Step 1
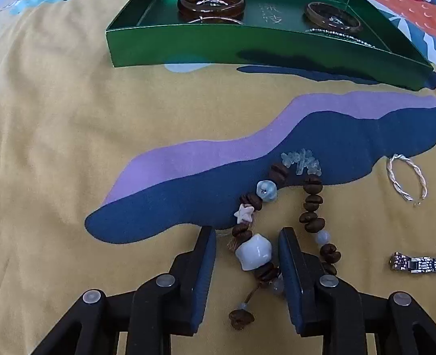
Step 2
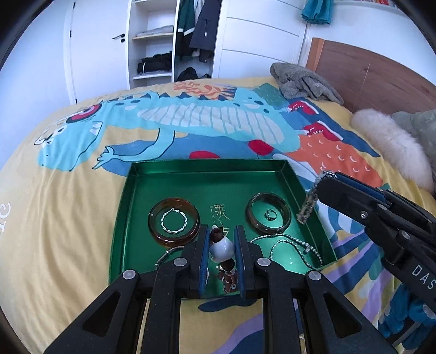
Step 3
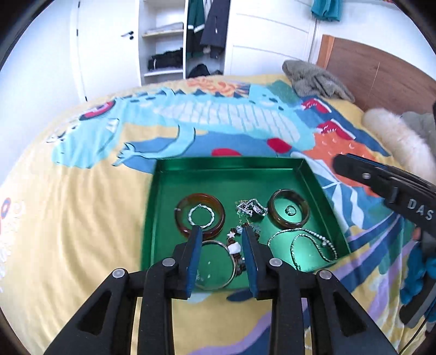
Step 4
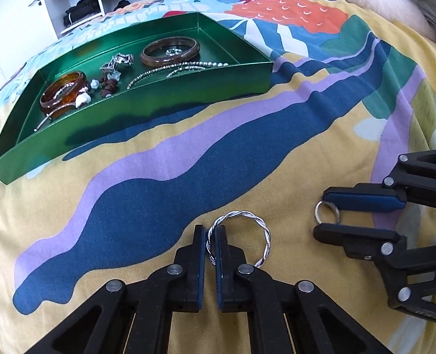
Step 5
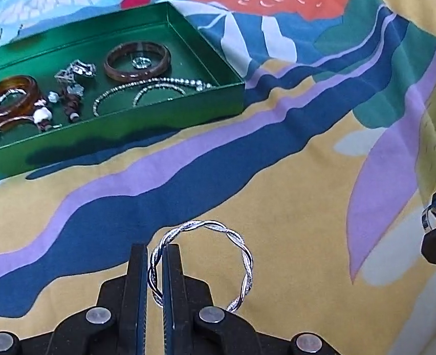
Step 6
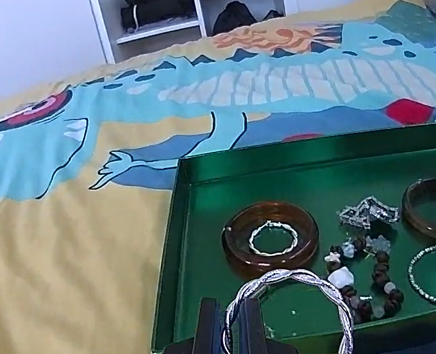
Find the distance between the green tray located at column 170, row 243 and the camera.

I'd say 296 millimeters.

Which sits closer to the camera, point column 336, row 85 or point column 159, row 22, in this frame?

That's point column 336, row 85.

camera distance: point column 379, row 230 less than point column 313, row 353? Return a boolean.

False

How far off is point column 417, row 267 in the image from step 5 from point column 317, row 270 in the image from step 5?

It's about 77 millimeters.

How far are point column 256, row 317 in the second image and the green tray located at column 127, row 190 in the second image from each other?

About 260 millimeters apart.

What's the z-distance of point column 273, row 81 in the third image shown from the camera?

Roughly 807 millimeters from the viewpoint.

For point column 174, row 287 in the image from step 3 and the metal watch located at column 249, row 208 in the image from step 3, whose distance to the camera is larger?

My answer is the metal watch located at column 249, row 208 in the image from step 3.

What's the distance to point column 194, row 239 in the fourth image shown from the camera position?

Maybe 99 millimeters.

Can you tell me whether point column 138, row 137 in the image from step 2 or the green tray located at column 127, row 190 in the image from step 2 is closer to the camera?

It's the green tray located at column 127, row 190 in the image from step 2.

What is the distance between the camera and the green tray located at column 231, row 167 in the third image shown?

It's 322 millimeters away.

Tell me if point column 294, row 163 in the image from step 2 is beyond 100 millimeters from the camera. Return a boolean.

True

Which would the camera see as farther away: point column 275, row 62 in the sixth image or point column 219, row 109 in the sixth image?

I think point column 275, row 62 in the sixth image.

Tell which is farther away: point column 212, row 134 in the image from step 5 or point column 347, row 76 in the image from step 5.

The farther one is point column 347, row 76 in the image from step 5.

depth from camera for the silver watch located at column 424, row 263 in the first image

102 millimeters from the camera.

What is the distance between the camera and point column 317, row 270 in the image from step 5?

Depth: 189 millimeters.

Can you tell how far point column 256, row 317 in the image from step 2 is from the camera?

It's 155 millimeters away.

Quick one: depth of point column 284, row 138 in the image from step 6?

Around 439 millimeters.

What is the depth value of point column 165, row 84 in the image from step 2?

Roughly 759 millimeters.

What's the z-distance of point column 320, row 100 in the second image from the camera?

It's about 563 millimeters away.

